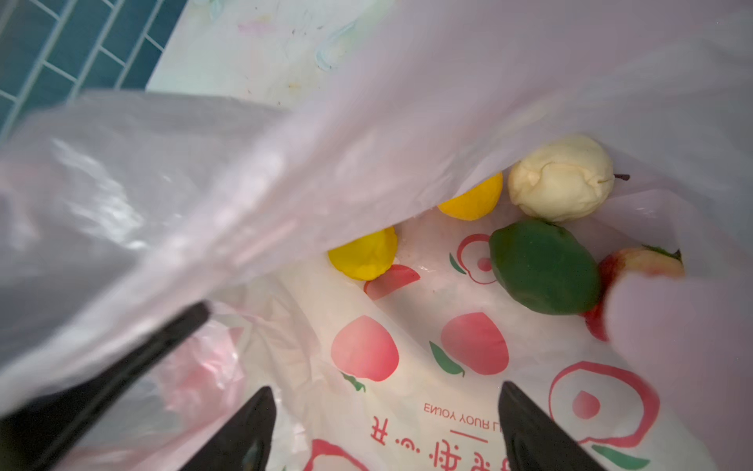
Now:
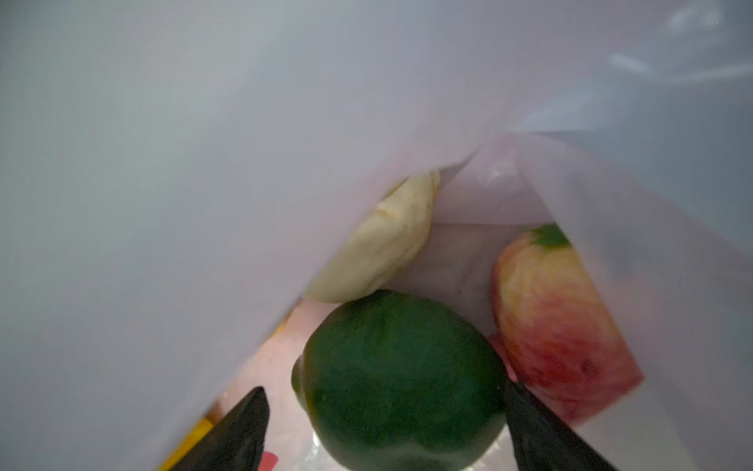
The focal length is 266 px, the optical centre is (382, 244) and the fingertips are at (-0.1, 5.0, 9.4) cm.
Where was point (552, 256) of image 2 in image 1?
[663, 257]
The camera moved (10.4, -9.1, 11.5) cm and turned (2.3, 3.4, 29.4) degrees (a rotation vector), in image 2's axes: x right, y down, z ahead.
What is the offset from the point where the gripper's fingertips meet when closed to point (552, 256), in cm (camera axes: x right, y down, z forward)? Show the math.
In image 1: (663, 257)
Lens distortion: small
Without the rotation = (663, 257) rotated by (-2.3, -3.4, -29.4) degrees = (605, 139)
Shift in y = 139 - 256 = -117 px
Pixels from centre = 139 - 244 = -105 px
Depth = (focal length * move down - pixels from centre * move ahead) / shift = (266 * (-9.1) - (-105) * 11.5) / (-117) = (-2420.6 - (-1207.5)) / (-117) = -1213.1 / (-117) = 10.4 cm
Right of the camera = (x - centre x) * depth / focal length = (552 - 382) * 10.4 / 266 = 6.6 cm
Down from the camera = (y - centre y) * depth / focal length = (256 - 244) * 10.4 / 266 = 0.5 cm
From the fingertips = (right, down, depth) - fingertips = (6.6, 0.5, 10.4) - (-0.1, 5.0, 9.4) = (6.7, -4.5, 1.0) cm
Between the fingers? no
